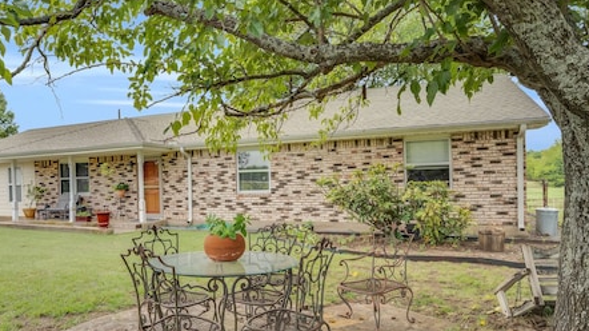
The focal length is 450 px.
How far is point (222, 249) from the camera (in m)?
3.998
